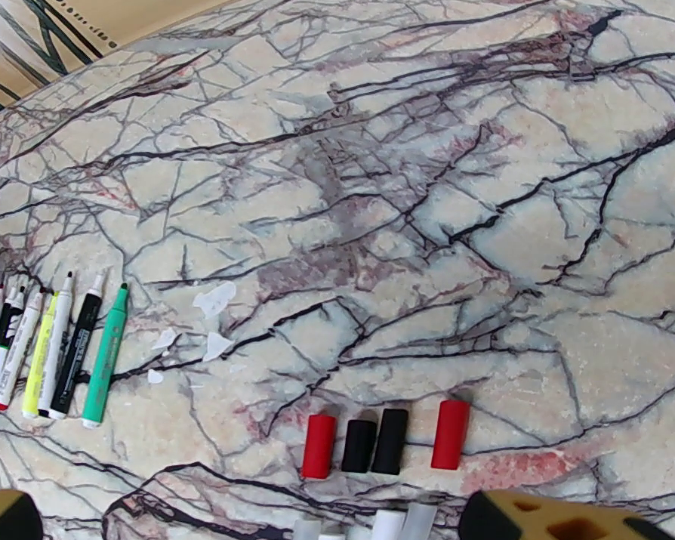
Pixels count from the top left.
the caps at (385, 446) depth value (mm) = 268
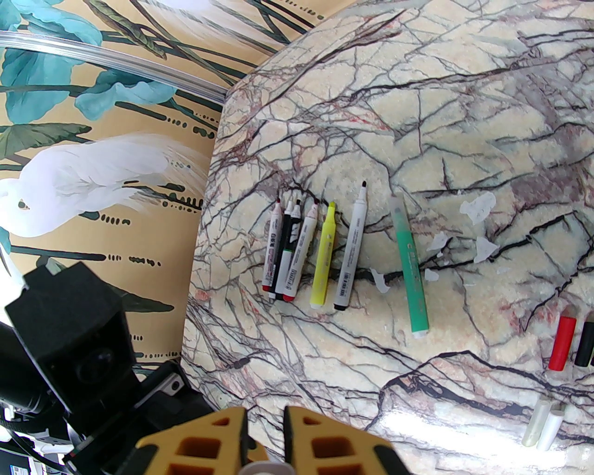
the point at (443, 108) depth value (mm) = 252
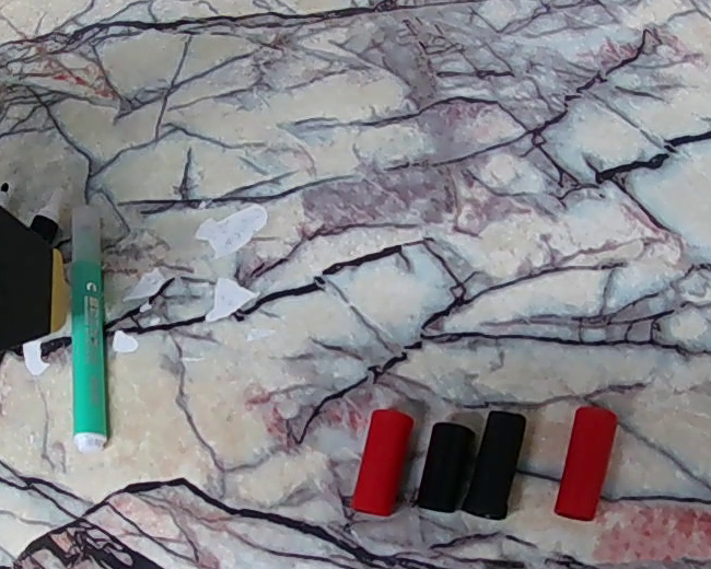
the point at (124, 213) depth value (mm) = 373
